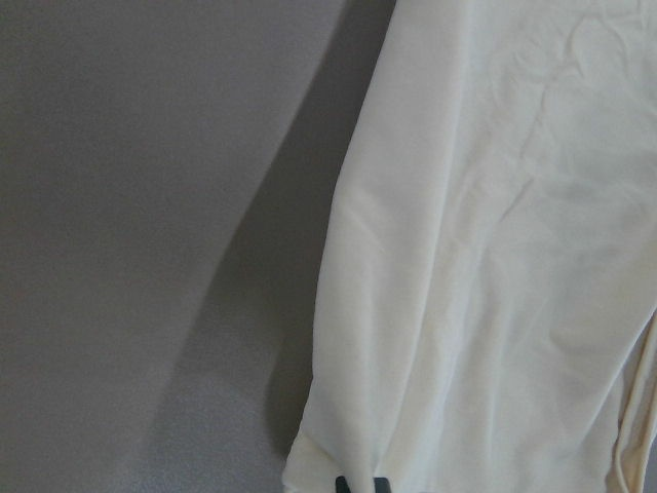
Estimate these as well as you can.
From the lens, the spot at pixel (224, 98) is about 169 mm away.
Measured from the camera, the spot at pixel (515, 389) is 236 mm away.
The distance between the lens and the spot at pixel (450, 127) is 177 mm.
Looking through the camera, the spot at pixel (314, 144) is about 185 mm away.
The distance from the camera to the spot at pixel (550, 173) is 230 mm.
Looking at the spot at pixel (142, 301) and the spot at pixel (554, 446), the camera sits closer to the spot at pixel (142, 301).
